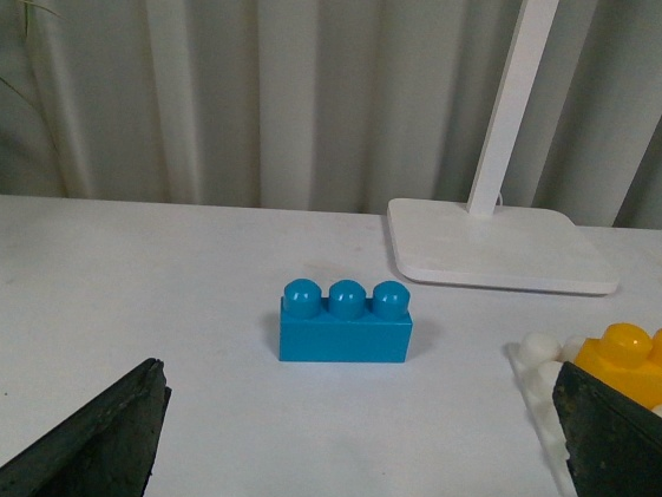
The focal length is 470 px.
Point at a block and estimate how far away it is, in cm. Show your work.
Position in the image: (347, 325)
Edges: (279, 319), (412, 322)
Apparent span = √((412 - 279)² + (322 - 319)²) = 133 px
Actual span ≈ 9.3 cm
Distance from the camera = focal length · actual span / apparent span = 470 · 9.3 / 133 = 32.9 cm
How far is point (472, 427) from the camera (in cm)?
30.5
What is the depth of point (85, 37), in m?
0.513
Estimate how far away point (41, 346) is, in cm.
35.0
